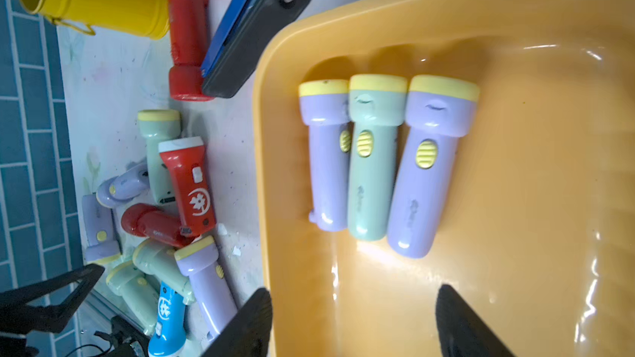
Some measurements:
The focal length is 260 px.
Operator: Using the camera on the wrist, should the hand be nudged up or down to point right at the lilac plastic flashlight at column 440, row 99?
Robot: up
Operator: tool tip to the red flashlight at column 183, row 151, distance please
[cm]
Robot: 30.1cm
Operator: To center the gripper on the lilac plastic flashlight at column 440, row 99, go left or right?
Robot: right
Operator: Where along the depth axis is the lilac plastic flashlight at column 440, row 99, counting from the camera? [cm]
Robot: 16.3cm
